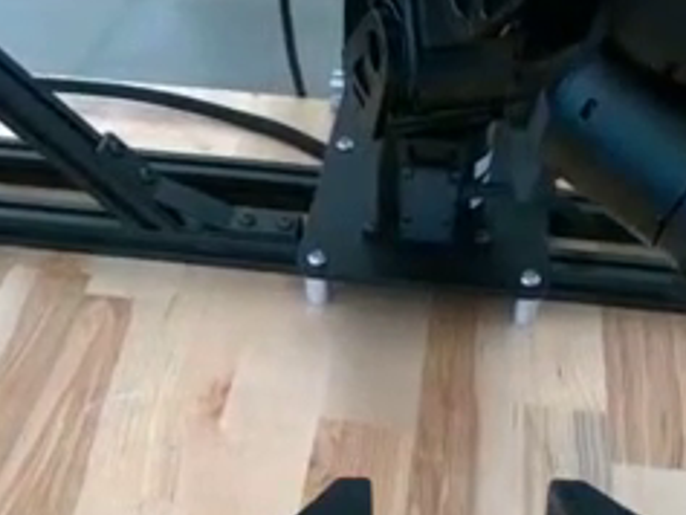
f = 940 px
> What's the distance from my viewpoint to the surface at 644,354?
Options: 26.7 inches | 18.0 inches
18.0 inches
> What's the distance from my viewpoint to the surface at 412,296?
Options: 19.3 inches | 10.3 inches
19.3 inches
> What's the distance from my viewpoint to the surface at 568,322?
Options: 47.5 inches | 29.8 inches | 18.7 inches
18.7 inches
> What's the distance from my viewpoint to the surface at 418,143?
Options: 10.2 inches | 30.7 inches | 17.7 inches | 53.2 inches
17.7 inches
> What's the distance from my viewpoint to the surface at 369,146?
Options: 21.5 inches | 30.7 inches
21.5 inches
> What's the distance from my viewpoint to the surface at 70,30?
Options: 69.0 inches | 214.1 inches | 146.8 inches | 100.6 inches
100.6 inches
